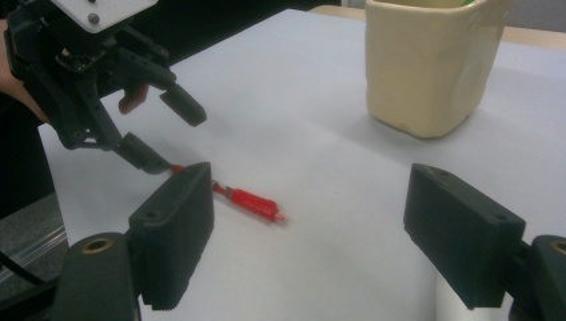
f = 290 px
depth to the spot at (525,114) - 25.9 centimeters
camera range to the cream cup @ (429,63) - 20.6 centimeters
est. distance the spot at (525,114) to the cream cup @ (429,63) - 12.8 centimeters
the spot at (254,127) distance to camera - 32.4 centimeters
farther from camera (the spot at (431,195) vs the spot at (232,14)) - The spot at (232,14)
